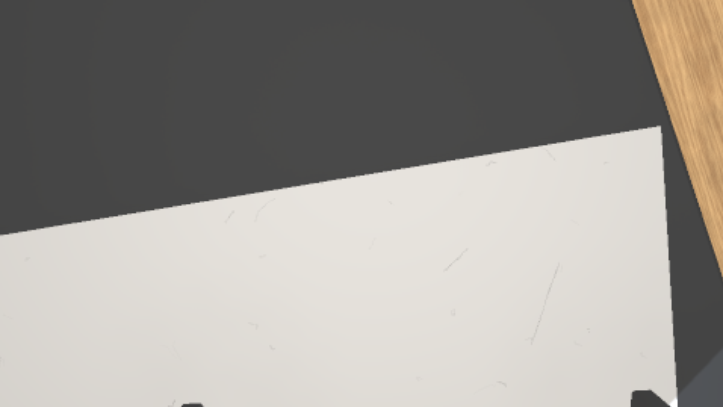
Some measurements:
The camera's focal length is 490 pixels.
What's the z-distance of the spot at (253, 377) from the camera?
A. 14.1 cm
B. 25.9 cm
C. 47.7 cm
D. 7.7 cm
A.
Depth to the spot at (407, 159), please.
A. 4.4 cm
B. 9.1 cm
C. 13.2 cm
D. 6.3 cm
C.
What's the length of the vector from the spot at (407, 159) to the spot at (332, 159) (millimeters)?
20 mm
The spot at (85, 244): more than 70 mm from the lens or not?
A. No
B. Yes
B.
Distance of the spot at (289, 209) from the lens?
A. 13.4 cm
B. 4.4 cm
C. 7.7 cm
A.
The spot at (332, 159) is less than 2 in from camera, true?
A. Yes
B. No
B.
